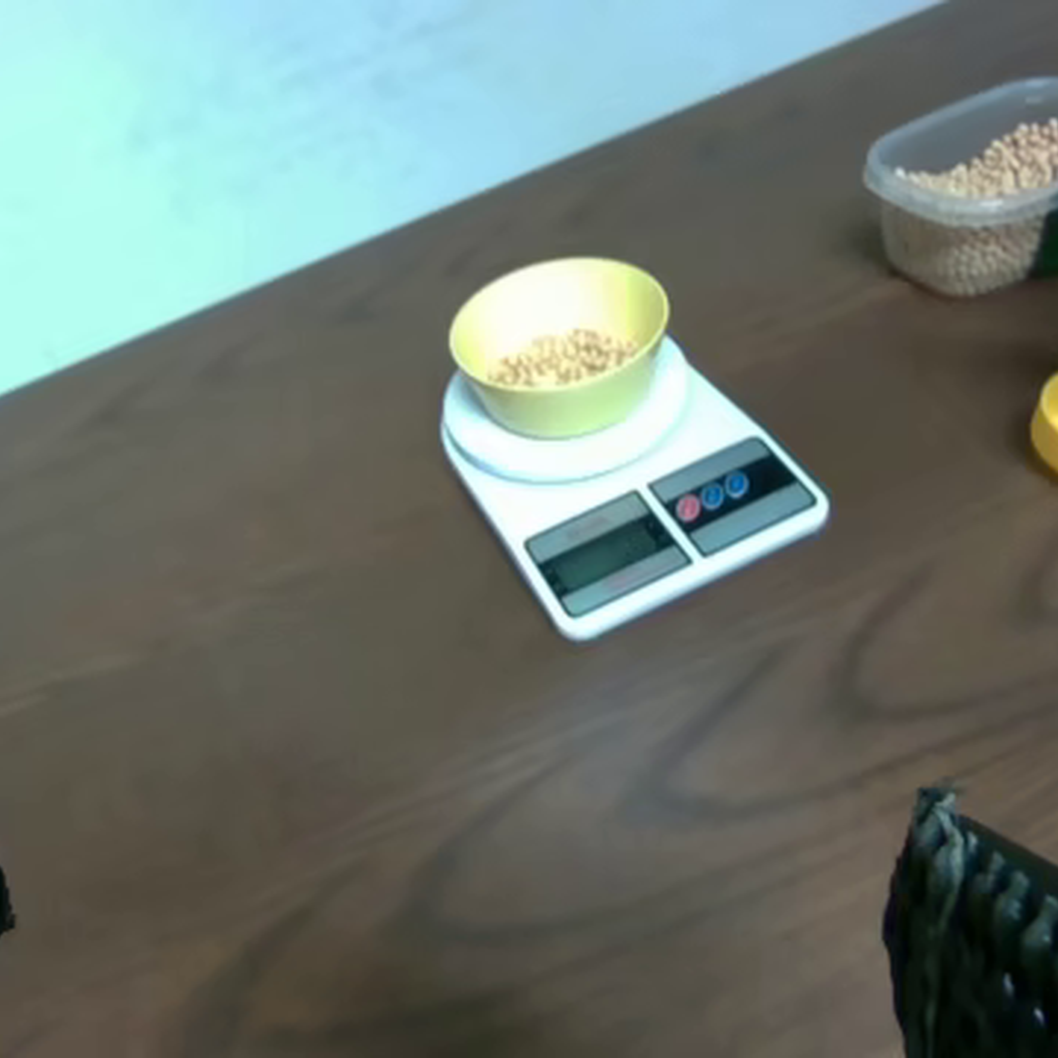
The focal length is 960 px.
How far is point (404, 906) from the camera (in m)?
0.393
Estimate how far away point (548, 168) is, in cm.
83.5
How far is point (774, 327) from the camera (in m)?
0.609
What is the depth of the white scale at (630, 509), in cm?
53.9
